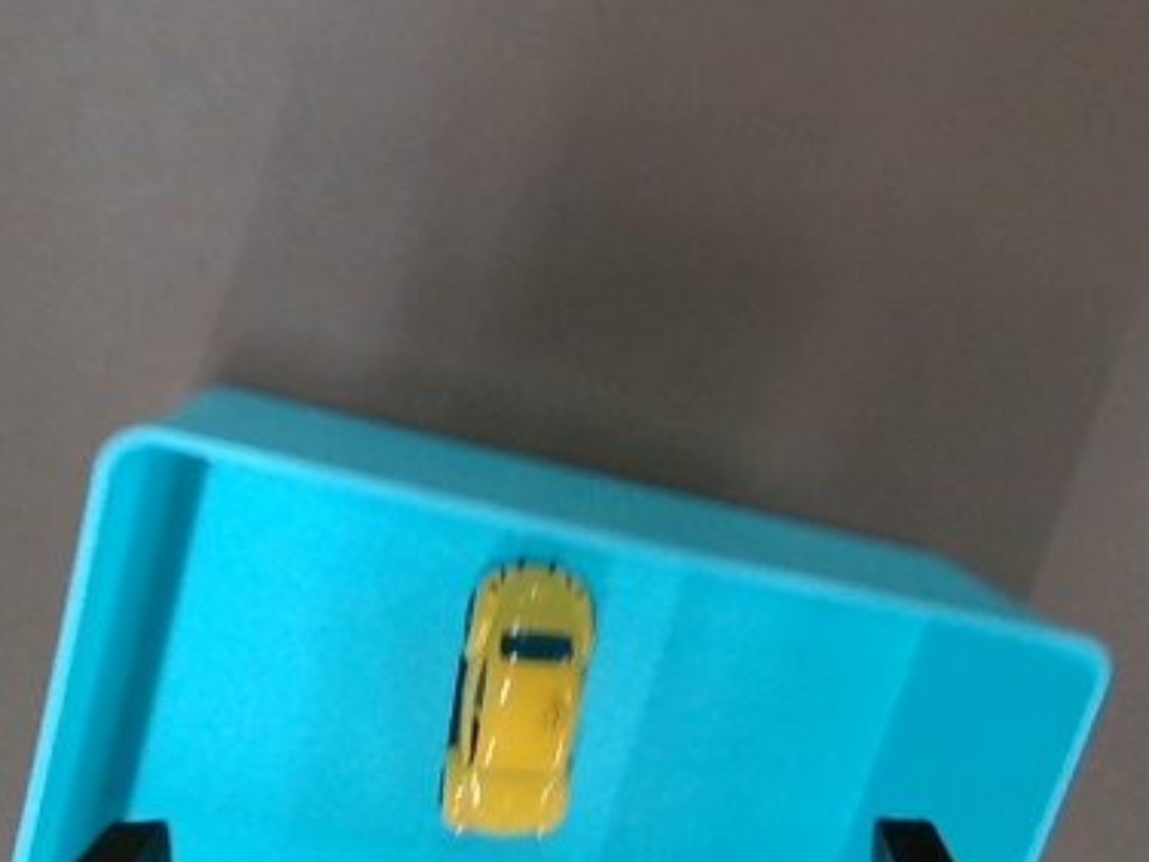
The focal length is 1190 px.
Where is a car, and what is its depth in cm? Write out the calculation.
Pixel: (517, 698)
Edges: (498, 835), (541, 560)
Apparent size = √((541 − 498)² + (835 − 560)²) = 278 px
Actual size ≈ 9.9 cm
Distance = focal length × actual size ÷ apparent size = 1190 × 9.9 ÷ 278 = 42.4 cm
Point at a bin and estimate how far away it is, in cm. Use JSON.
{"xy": [991, 722], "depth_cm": 41.8}
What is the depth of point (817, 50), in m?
0.414
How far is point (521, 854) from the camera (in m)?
0.461
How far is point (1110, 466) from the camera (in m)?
0.473
